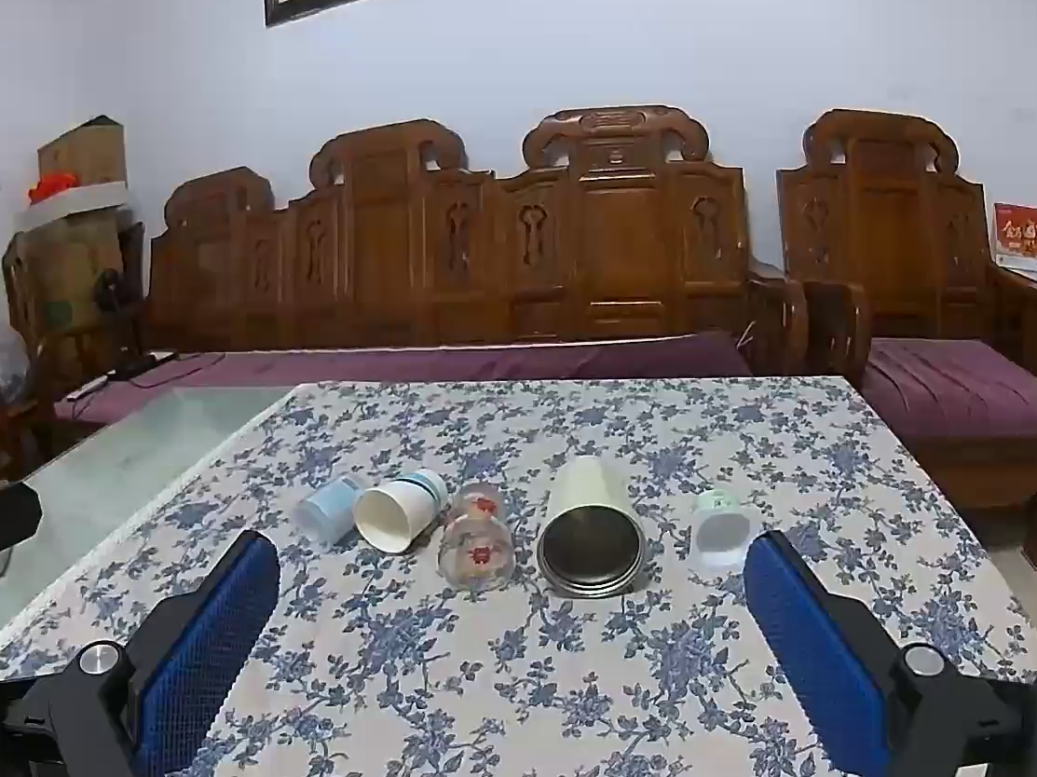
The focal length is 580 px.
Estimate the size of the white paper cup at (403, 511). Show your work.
Physical size: about 10.1 cm
Edges: (360, 533), (447, 490)
Size in pixels = sqrt((447 - 360)^2 + (533 - 490)^2) = 97 px
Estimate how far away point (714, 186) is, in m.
1.458
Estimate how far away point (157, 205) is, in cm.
193.3
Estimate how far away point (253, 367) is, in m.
1.625
